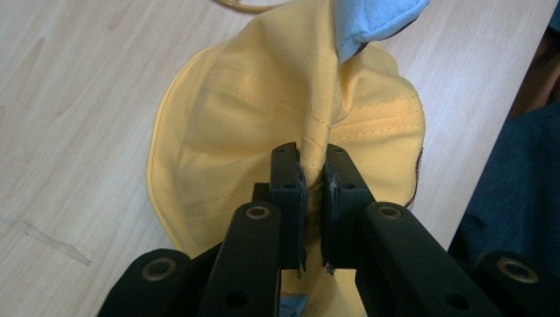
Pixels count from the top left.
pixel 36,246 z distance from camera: 24.6 centimeters
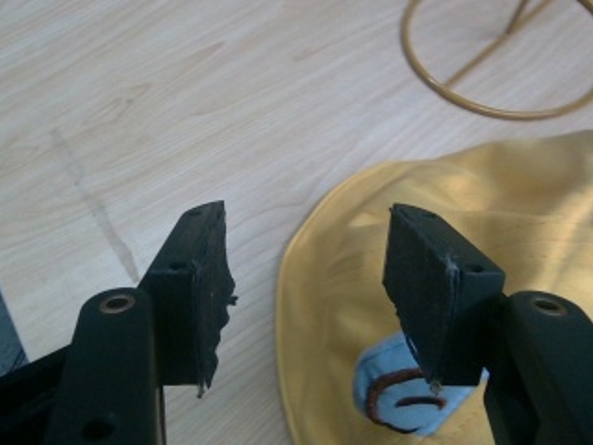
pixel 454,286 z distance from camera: 7.5 centimeters
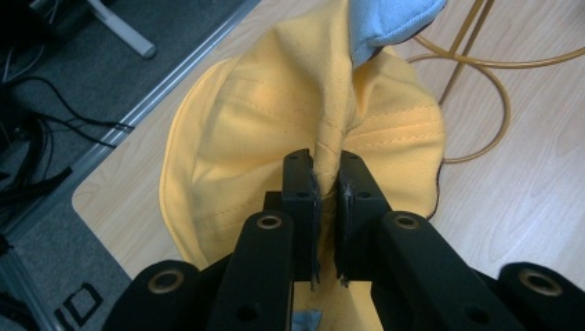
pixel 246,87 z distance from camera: 15.7 centimeters
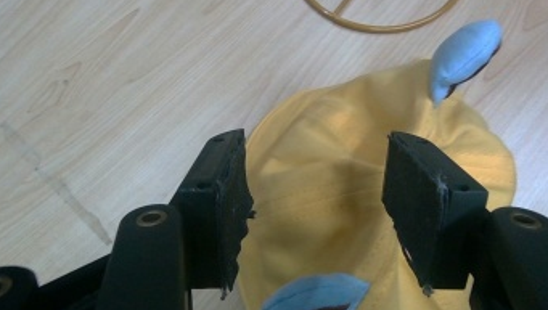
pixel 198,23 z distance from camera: 31.4 centimeters
